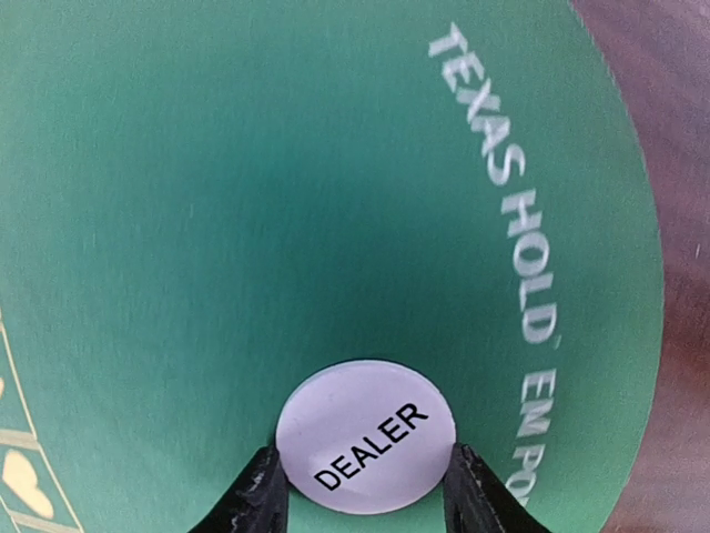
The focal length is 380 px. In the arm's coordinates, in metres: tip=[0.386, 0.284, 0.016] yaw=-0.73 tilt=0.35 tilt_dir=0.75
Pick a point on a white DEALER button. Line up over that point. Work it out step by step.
White DEALER button: pixel (366, 432)
Spot straight below the gripper: (366, 465)
Offset right in the image ≈ 0.000 m
Offset up in the image ≈ 0.012 m
Image right, in the arm's axes = (cos(yaw), sin(yaw)) = (cos(-0.73), sin(-0.73)) = (0.745, -0.667)
Image up, in the arm's axes = (-sin(yaw), cos(yaw)) = (0.667, 0.745)
Move = offset right × image right + offset up × image up = 0.000 × (0.745, -0.667) + 0.012 × (0.667, 0.745) = (0.008, 0.009) m
Target = tip + move = (0.386, 0.284) + (0.008, 0.009) = (0.394, 0.293) m
Distance to move = √(0.008² + 0.009²) = 0.012 m
Lined up before the move (within 0.02 m)? 0.012 < 0.02, so yes
